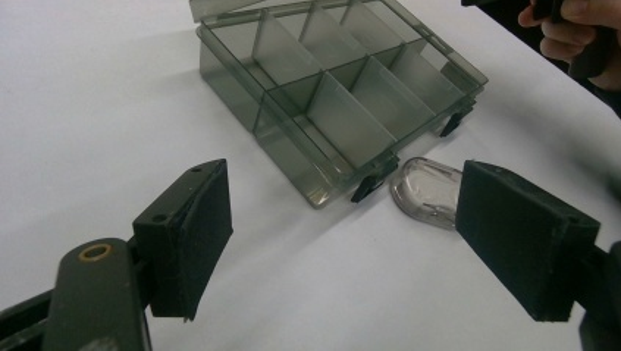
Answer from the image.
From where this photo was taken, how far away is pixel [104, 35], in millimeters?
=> Estimated at 208 millimeters.
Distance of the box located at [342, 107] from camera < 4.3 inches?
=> Nope.
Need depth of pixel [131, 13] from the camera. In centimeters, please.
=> Approximately 22.8 centimeters.
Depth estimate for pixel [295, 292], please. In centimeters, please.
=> Roughly 15.9 centimeters.
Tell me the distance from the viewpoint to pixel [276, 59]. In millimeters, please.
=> Approximately 226 millimeters.
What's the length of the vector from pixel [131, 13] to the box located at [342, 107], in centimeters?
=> Approximately 16.9 centimeters.
